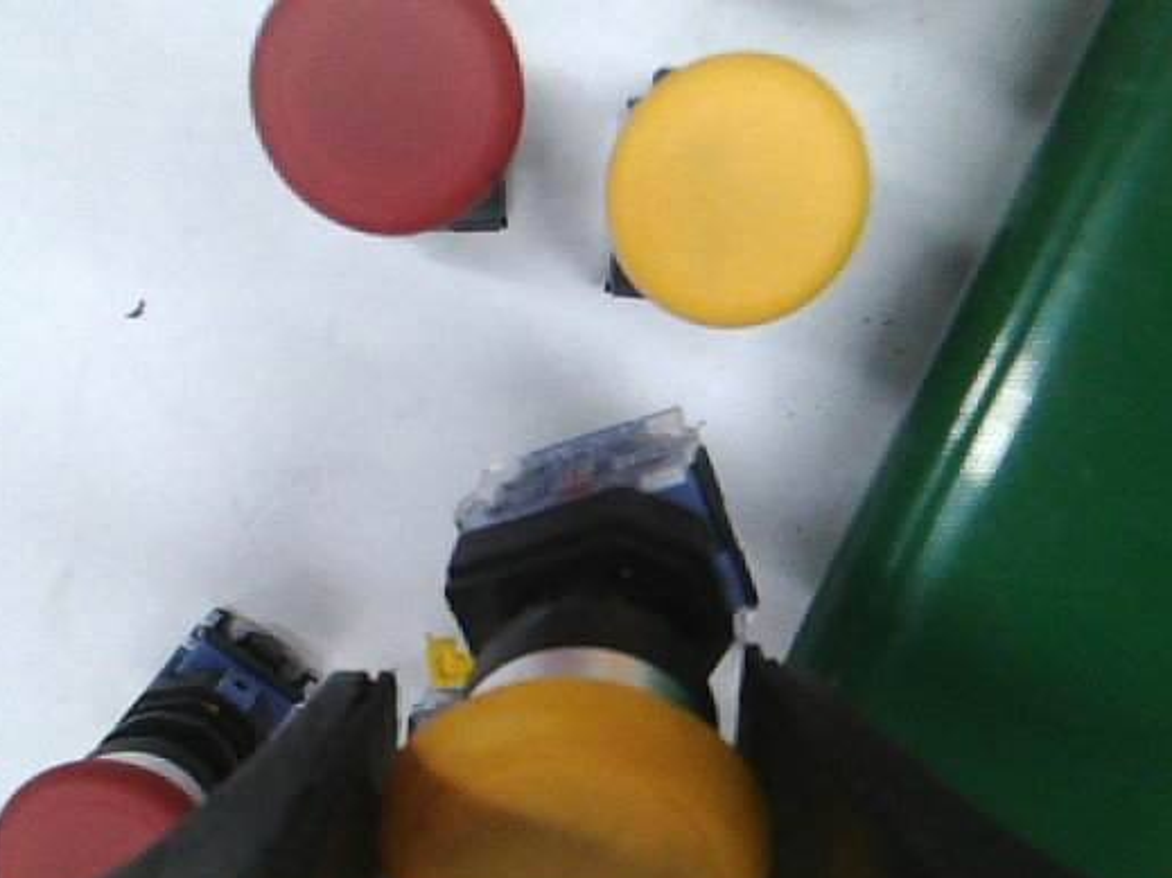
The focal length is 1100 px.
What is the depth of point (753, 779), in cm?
11.1
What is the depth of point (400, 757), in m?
0.11
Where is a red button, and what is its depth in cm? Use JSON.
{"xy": [385, 100], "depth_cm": 15.7}
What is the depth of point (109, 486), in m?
0.25
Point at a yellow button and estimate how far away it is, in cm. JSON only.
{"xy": [739, 163], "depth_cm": 15.9}
